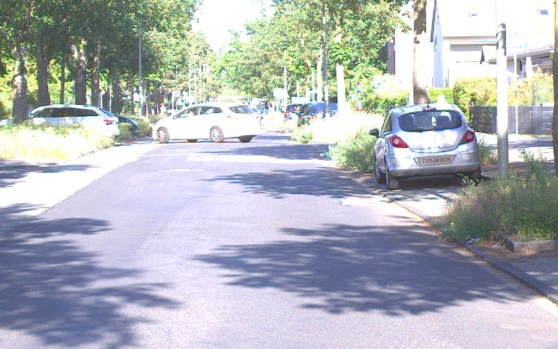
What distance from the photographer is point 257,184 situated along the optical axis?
32525 mm

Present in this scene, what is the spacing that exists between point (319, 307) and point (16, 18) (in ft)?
146

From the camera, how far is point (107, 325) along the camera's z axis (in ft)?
40.8

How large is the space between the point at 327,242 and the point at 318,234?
1.22m

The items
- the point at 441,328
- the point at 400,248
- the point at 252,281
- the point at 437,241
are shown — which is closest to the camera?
the point at 441,328

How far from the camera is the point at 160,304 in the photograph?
13768 millimetres

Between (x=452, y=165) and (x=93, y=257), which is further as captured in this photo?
(x=452, y=165)

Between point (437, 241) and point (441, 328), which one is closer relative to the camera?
point (441, 328)

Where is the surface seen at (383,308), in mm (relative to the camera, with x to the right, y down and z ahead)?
(789, 1001, 14041)

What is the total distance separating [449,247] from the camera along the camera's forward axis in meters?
20.3

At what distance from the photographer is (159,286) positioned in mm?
15178

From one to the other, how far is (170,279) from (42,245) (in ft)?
15.0

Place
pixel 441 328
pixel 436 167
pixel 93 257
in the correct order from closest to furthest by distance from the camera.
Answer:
1. pixel 441 328
2. pixel 93 257
3. pixel 436 167

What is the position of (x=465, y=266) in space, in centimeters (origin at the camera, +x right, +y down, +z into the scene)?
(180, 88, 1787)

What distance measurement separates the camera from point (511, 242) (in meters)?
20.4

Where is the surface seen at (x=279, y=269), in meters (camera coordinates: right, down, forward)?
(0.00, 0.85, 16.71)

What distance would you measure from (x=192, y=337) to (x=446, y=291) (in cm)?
379

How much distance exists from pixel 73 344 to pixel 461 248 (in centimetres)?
931

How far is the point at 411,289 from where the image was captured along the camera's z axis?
1552cm

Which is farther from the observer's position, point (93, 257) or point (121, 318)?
point (93, 257)

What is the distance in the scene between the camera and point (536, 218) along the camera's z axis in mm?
19802

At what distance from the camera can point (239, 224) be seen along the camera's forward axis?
885 inches

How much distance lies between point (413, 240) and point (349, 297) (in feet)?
21.6
